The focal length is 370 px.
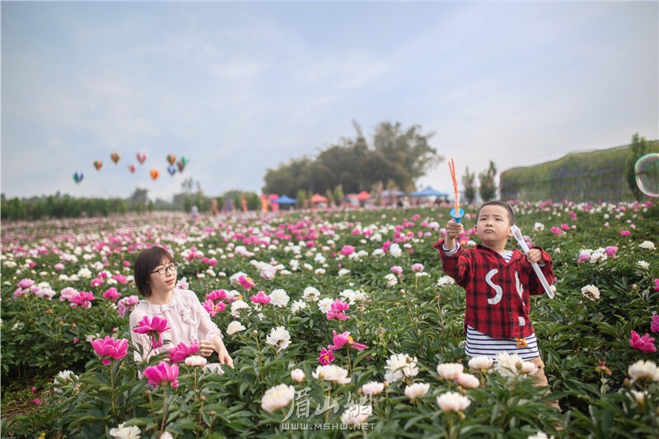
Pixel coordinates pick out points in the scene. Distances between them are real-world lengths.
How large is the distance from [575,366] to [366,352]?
1.14 metres

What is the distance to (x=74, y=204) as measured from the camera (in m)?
19.9

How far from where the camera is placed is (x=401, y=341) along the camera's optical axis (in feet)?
7.09

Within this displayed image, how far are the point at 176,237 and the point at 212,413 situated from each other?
735cm

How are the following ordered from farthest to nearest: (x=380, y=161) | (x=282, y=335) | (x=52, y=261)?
(x=380, y=161), (x=52, y=261), (x=282, y=335)

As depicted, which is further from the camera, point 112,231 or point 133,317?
point 112,231

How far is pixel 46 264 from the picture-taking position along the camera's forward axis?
6008mm

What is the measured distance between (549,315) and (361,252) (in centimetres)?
203

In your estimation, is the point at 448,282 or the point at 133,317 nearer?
the point at 133,317

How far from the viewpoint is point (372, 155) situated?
43062 millimetres

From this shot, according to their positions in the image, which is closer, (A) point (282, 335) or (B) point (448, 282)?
(A) point (282, 335)

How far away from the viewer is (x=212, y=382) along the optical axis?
5.24 ft

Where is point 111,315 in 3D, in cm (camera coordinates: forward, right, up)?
(328, -191, -85)

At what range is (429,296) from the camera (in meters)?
3.26

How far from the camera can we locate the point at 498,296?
1.82 m

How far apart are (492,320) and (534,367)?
56 cm

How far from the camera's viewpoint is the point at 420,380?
5.15ft

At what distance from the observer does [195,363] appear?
1402 mm

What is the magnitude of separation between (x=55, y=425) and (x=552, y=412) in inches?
82.5

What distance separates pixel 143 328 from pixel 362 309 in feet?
4.00

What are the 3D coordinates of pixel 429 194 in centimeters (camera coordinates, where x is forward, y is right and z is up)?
(3469, 930, 230)

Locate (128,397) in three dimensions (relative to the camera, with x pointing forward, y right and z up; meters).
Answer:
(1.59, -0.86, -0.76)

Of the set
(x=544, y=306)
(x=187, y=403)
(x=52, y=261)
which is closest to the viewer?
(x=187, y=403)
